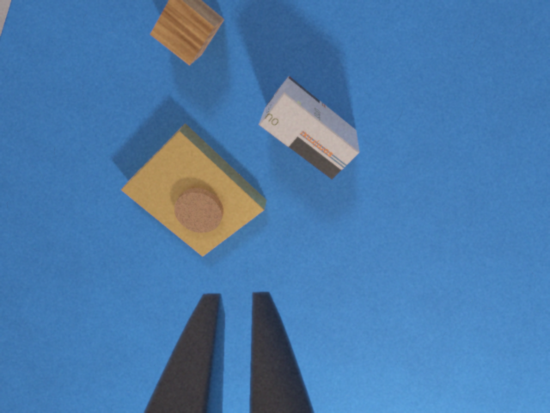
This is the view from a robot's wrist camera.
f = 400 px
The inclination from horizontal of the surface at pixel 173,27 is 0°.
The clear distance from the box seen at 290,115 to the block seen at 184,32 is 2.2 in.
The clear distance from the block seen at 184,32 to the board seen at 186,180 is 2.1 in.
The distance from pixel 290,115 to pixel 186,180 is 4.3 in.
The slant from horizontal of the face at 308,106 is 89°.
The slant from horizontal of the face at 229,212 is 0°.
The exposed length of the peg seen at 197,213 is 0.3 in.
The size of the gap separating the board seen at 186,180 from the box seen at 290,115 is 2.3 in.
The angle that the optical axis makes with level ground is 57°.
